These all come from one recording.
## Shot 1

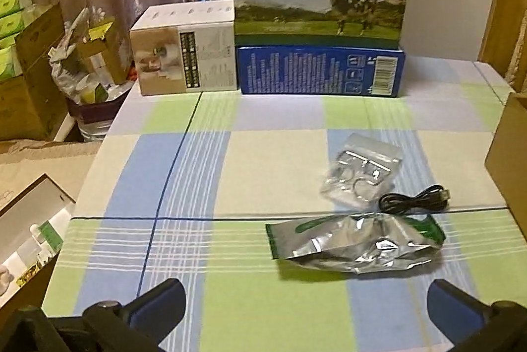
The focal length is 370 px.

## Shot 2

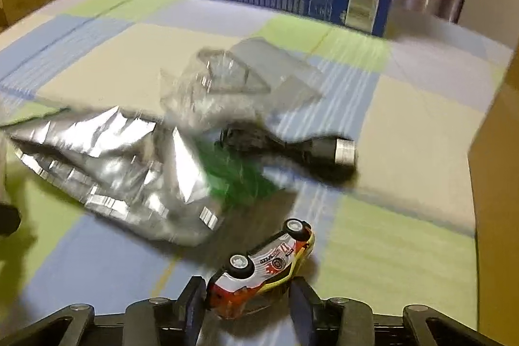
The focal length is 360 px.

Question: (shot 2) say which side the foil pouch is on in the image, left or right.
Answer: left

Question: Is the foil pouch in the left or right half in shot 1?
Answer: right

